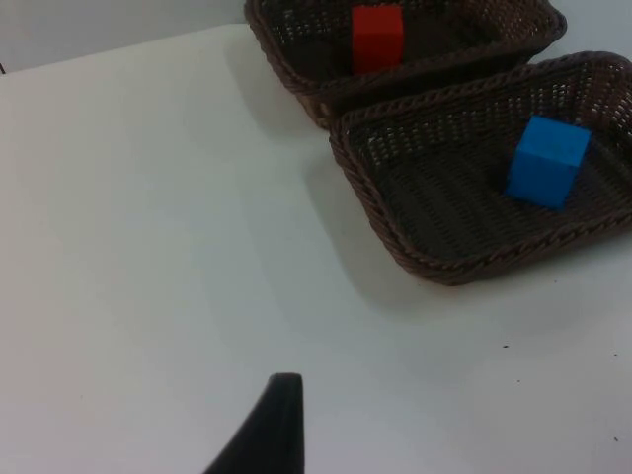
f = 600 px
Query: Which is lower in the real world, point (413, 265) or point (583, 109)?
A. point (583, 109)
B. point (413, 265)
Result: A. point (583, 109)
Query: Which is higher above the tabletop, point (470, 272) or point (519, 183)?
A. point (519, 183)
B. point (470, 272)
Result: B. point (470, 272)
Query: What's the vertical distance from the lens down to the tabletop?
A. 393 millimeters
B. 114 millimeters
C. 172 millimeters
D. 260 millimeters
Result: A. 393 millimeters
